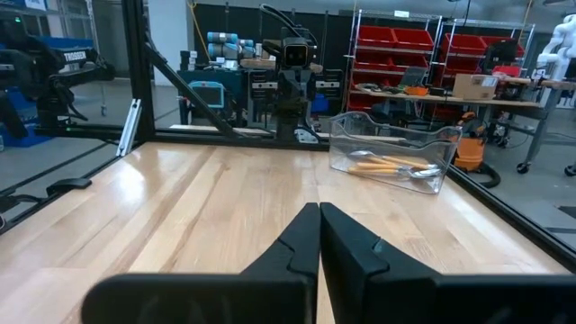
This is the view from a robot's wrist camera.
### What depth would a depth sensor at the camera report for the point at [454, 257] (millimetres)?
Approximately 371 millimetres.

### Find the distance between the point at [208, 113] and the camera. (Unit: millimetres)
Looks like 721 millimetres.

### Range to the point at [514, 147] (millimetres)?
The point at [514, 147] sits about 3818 millimetres away.

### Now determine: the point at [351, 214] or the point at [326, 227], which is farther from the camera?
The point at [351, 214].

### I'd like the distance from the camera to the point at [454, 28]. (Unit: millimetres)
It's 3648 millimetres away.

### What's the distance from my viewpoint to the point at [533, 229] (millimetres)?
The camera is 431 millimetres from the point at [533, 229].

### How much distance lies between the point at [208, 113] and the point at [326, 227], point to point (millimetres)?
The distance is about 685 millimetres.

